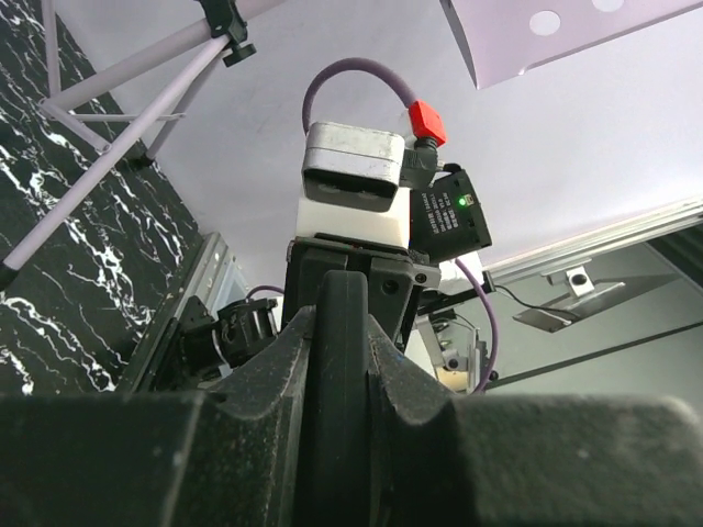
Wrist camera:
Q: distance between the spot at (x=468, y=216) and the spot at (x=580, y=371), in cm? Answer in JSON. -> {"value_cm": 303.3}
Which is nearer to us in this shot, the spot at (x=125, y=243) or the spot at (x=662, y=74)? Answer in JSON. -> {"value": "spot at (x=125, y=243)"}
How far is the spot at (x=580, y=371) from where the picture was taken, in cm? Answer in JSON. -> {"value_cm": 281.8}
